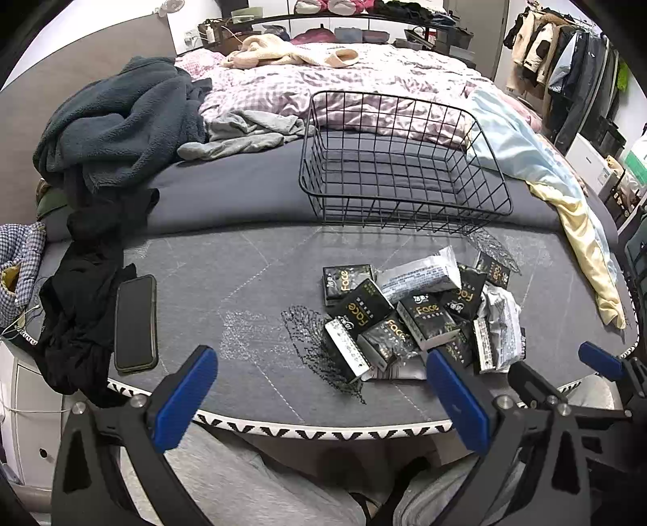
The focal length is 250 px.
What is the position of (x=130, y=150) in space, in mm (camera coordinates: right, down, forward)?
(-425, -268, 386)

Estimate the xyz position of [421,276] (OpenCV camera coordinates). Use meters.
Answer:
(0.125, 0.008, 0.292)

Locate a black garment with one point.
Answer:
[77,316]

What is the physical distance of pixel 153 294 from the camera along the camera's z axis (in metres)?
0.330

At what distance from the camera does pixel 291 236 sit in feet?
1.259

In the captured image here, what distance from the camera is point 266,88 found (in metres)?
0.505

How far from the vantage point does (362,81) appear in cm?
54.3

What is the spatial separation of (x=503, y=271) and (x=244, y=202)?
1.443 feet

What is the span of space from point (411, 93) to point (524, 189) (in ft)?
1.250

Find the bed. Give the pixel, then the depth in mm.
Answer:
(324, 81), 519 mm

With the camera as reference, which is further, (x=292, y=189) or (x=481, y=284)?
(x=292, y=189)

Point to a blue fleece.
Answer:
(117, 126)

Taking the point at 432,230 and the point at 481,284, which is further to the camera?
the point at 432,230

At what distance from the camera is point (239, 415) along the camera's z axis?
254 mm

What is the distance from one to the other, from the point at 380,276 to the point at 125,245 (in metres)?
0.496

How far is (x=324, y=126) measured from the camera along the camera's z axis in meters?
0.512

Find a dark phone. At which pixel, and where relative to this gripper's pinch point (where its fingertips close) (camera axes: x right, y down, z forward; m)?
(136,324), offset (-0.290, 0.050, 0.175)

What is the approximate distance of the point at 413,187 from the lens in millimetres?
405

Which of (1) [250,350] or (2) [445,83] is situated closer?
(1) [250,350]

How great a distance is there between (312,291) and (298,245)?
7.9 cm

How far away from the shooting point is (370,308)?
0.917 feet
